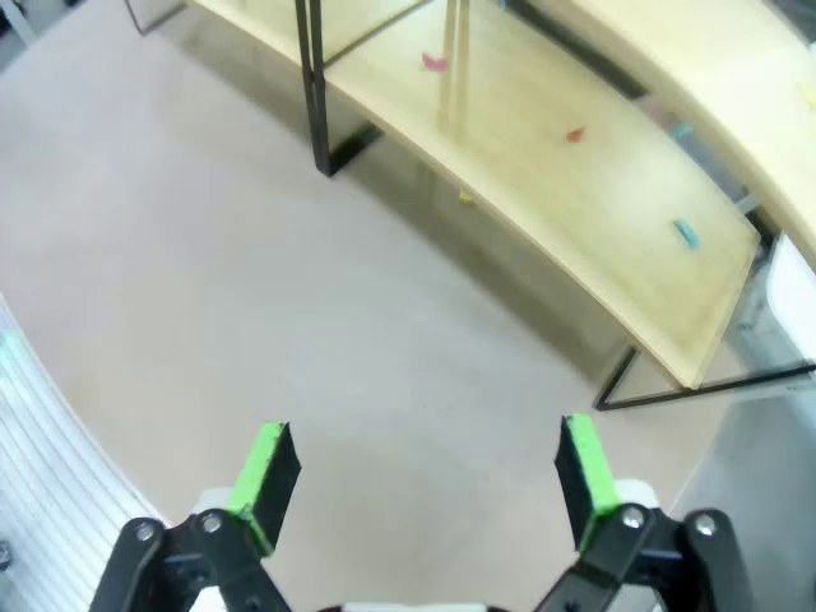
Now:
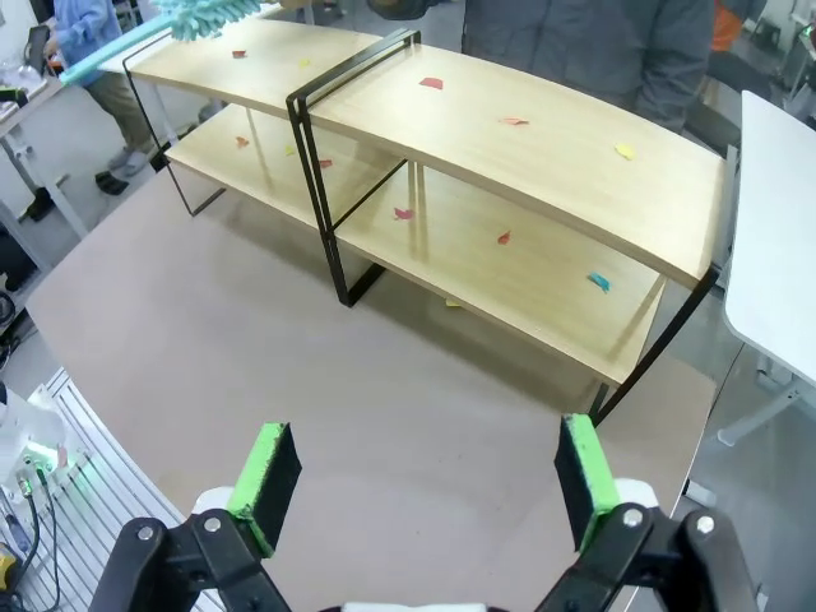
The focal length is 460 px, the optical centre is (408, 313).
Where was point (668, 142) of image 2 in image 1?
out of view
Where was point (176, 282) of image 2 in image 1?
[107, 120]
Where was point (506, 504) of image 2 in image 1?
[495, 480]
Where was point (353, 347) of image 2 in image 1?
[326, 234]
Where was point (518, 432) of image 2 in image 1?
[525, 389]
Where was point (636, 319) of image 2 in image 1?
[721, 299]
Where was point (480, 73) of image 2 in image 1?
out of view
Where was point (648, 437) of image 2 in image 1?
[669, 422]
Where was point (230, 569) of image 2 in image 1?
on the gripper
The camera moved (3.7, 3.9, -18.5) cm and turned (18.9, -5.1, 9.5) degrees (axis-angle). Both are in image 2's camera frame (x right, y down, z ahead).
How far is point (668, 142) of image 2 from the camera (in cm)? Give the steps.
Match in image 1: out of view, so can't triangulate
Estimated depth ≈ 40.0 cm
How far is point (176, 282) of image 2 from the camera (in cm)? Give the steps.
Match in image 1: (107, 120)
Lens distortion: too large to triangulate
Estimated depth ≈ 75.2 cm
